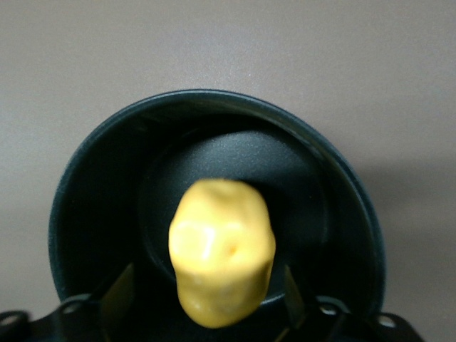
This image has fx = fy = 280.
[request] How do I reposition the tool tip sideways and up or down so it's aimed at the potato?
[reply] Right by 0.7cm / up by 2.3cm
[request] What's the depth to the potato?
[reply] 14.0cm
